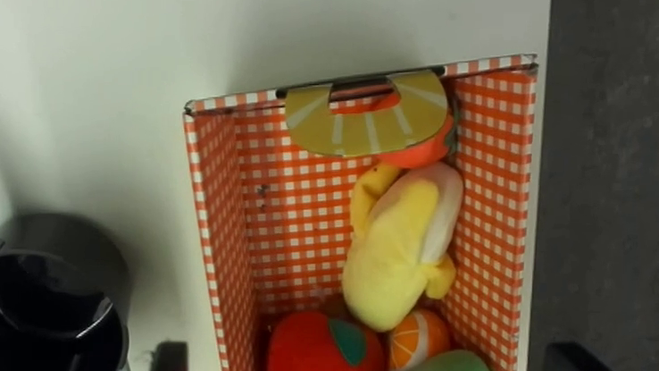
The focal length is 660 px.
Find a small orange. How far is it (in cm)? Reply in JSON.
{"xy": [421, 334], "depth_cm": 45.2}
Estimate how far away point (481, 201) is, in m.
0.39
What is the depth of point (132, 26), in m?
0.40
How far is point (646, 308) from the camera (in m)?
1.43
